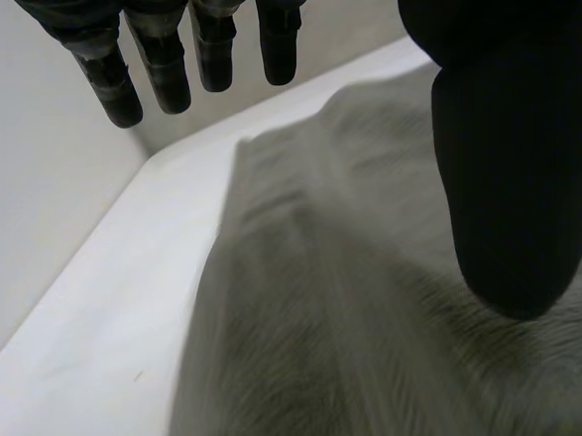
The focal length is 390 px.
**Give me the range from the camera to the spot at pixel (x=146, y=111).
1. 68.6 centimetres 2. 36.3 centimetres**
1

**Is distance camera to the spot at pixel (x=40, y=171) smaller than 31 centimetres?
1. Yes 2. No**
2

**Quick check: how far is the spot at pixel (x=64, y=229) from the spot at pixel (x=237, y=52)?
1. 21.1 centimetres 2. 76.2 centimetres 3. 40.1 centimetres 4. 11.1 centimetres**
3

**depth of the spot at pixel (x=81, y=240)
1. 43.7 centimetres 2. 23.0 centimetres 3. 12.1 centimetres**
1

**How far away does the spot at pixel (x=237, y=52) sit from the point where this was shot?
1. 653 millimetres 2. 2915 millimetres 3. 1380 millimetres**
1

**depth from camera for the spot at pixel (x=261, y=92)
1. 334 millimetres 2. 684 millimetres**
2

